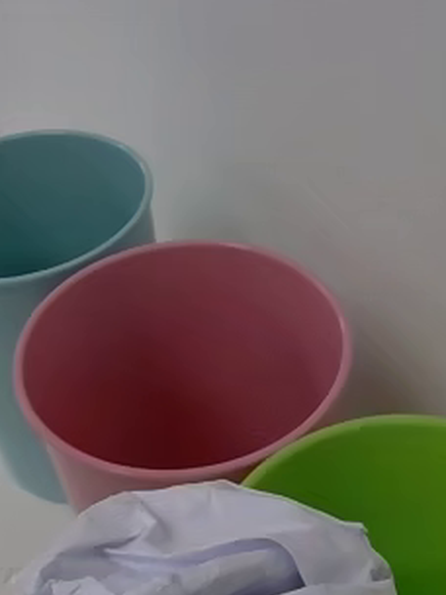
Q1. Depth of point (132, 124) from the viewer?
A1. roughly 0.685 meters

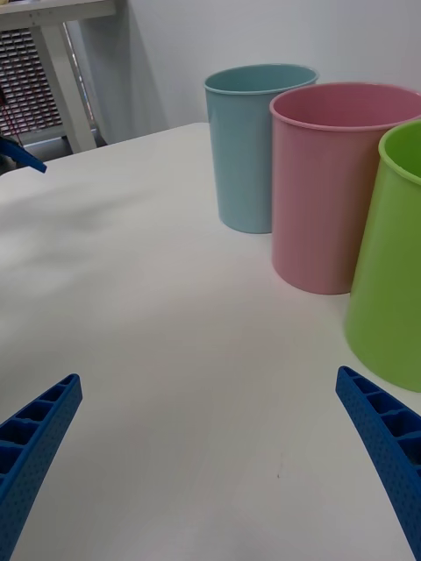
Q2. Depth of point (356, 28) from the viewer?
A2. roughly 0.506 meters

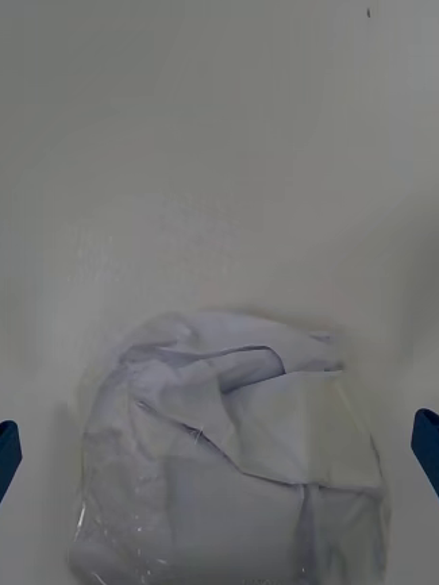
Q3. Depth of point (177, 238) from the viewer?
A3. roughly 0.157 meters

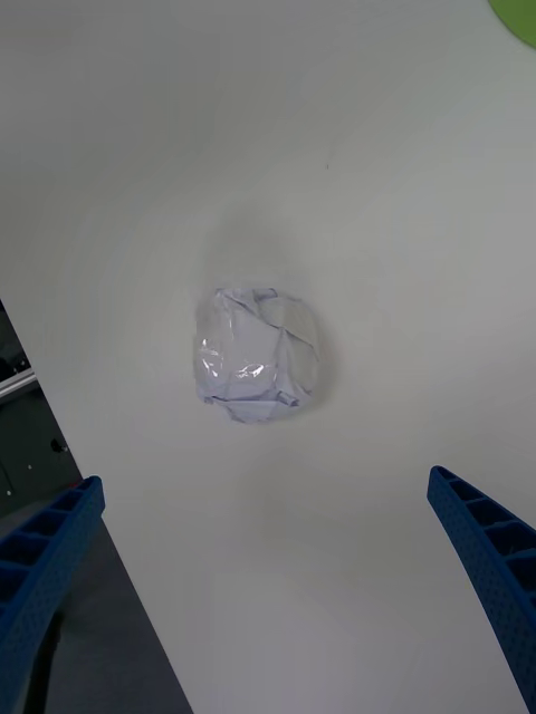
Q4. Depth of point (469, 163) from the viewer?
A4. roughly 0.286 meters

